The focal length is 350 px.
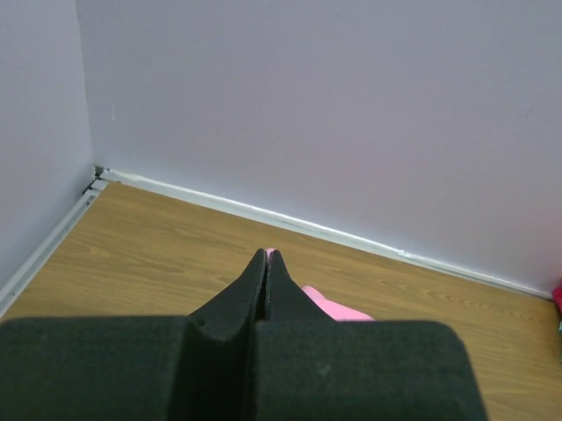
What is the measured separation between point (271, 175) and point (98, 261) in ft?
1.010

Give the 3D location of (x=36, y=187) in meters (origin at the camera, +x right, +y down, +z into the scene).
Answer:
(-0.349, -0.033, 0.490)

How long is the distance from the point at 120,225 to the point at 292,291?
519 millimetres

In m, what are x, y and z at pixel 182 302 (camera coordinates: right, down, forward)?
(-0.138, 0.129, 0.480)

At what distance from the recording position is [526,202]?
59.5 centimetres

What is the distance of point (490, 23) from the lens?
433 millimetres

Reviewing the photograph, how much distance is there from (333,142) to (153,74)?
0.978ft

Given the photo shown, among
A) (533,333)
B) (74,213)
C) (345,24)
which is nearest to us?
(345,24)

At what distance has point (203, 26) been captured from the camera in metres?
0.474

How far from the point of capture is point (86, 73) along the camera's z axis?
533mm

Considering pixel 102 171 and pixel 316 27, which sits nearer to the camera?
pixel 316 27

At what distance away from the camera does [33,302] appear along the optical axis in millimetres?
424

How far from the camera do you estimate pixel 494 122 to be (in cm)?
51.3

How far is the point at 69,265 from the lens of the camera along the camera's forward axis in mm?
473

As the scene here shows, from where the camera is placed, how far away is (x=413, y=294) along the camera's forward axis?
0.612m

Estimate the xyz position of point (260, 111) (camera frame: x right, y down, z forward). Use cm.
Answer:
(-3.2, -15.6, 54.5)

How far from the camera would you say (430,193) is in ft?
1.993

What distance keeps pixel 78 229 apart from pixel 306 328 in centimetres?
57.7

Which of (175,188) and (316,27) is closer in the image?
(316,27)

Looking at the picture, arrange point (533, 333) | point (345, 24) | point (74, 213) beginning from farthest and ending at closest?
point (533, 333)
point (74, 213)
point (345, 24)

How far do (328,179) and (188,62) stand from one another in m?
0.293

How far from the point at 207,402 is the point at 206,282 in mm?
486

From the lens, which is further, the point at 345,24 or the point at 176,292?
the point at 176,292
